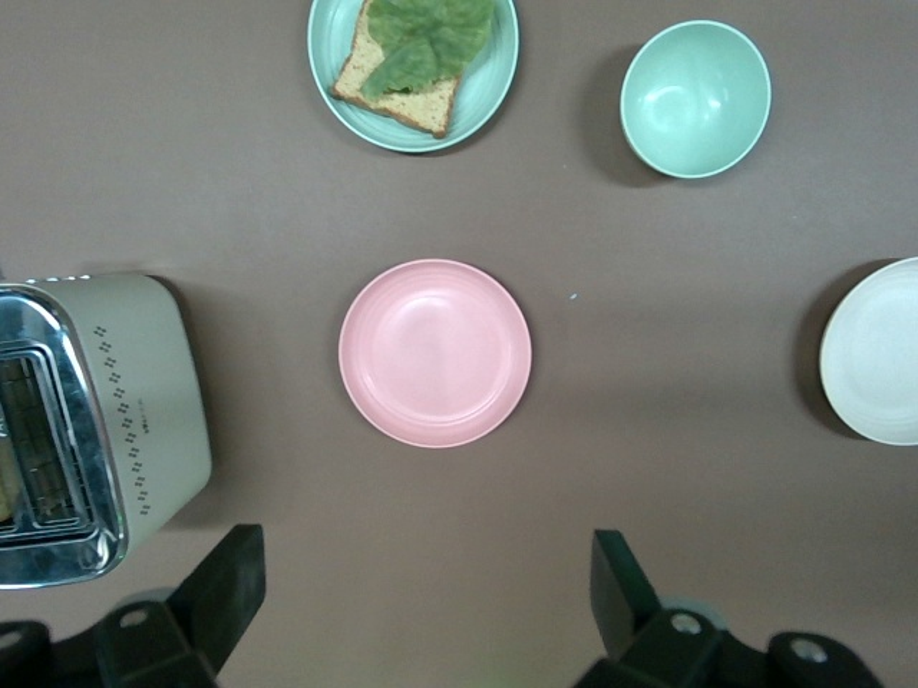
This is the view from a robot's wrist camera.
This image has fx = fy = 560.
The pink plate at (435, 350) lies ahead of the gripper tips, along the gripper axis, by 0.43 m.
